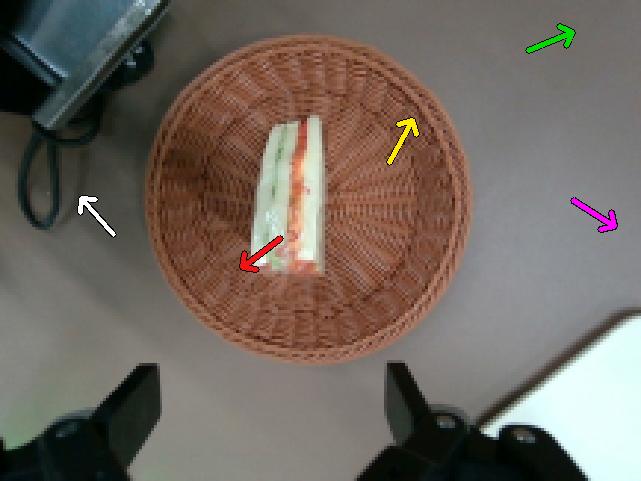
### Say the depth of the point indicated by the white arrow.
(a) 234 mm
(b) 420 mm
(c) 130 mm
b

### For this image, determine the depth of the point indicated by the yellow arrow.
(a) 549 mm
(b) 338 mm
b

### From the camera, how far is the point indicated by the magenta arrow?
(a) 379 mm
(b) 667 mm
a

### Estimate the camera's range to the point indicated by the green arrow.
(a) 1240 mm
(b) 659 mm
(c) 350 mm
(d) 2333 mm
c

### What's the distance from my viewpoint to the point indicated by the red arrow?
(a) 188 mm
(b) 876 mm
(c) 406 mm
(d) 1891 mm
c

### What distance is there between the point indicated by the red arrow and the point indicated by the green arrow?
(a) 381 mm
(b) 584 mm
a

